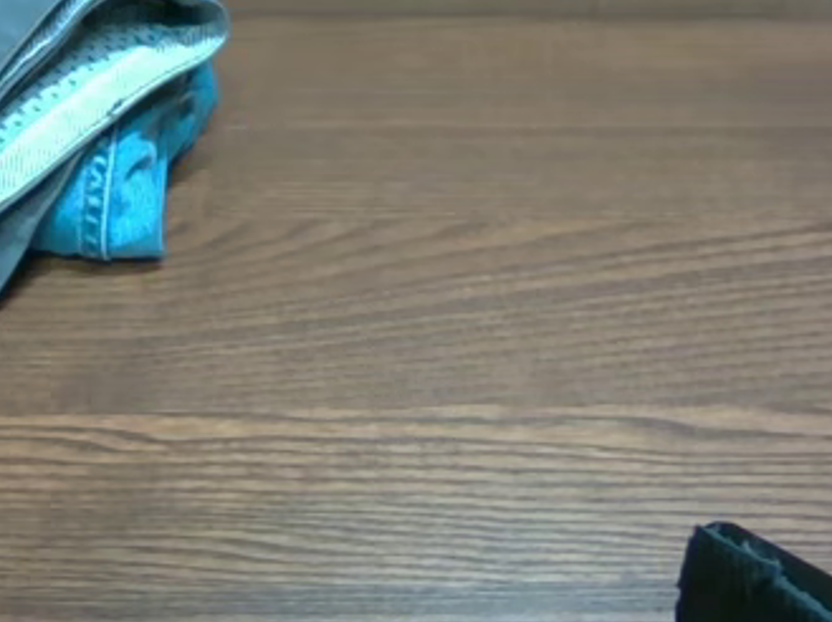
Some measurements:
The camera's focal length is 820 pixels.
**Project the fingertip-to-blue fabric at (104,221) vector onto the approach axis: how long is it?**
Approx. 0.263 meters.

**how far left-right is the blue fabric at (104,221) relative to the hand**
Left: 0.085 meters.

